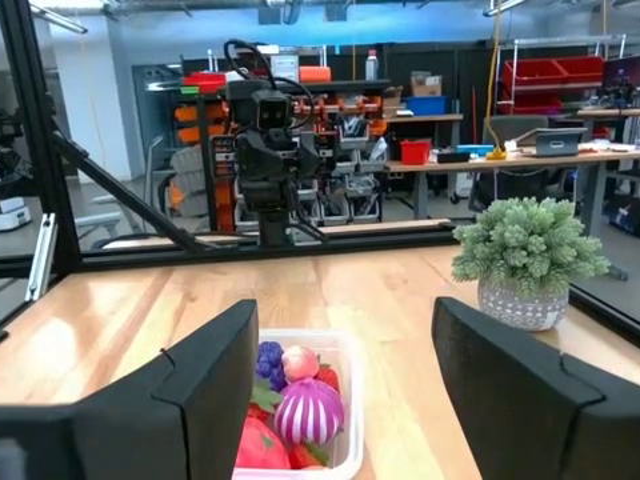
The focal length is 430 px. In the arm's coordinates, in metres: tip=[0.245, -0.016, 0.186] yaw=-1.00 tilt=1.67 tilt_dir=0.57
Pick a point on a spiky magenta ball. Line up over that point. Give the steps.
Spiky magenta ball: pixel (308, 410)
Going straight down, the gripper lands: below the image
Offset right in the image ≈ -0.016 m
Offset up in the image ≈ 0.168 m
Image right, in the arm's axes = (cos(yaw), sin(yaw)) = (cos(-1.00), sin(-1.00)) = (0.540, -0.841)
Image up, in the arm's axes = (-sin(yaw), cos(yaw)) = (0.841, 0.540)
Move = offset right · image right + offset up · image up = -0.016 · (0.540, -0.841) + 0.168 · (0.841, 0.540) = (0.133, 0.104) m
Target = tip + move = (0.245, -0.016) + (0.133, 0.104) = (0.378, 0.088) m
Distance to move = √(0.133² + 0.104²) = 0.169 m
Lined up already (within 0.02 m)? 0.169 ≥ 0.02, so no
